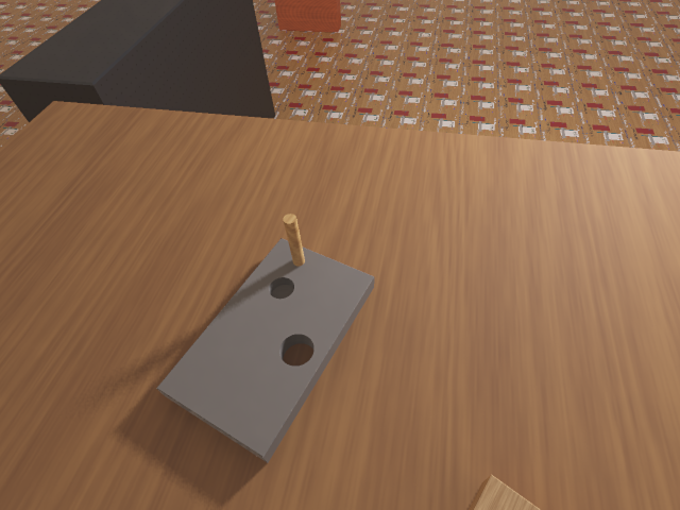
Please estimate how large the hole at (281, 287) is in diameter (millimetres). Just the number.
19
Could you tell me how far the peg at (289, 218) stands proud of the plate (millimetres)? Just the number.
48
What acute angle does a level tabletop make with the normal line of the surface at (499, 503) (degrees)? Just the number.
90
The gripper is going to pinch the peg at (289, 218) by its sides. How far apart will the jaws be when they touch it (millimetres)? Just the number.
9
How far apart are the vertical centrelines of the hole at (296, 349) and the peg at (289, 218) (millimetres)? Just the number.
73
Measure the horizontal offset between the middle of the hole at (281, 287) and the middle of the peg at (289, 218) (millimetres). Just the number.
27
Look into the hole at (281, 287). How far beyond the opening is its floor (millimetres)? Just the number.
10
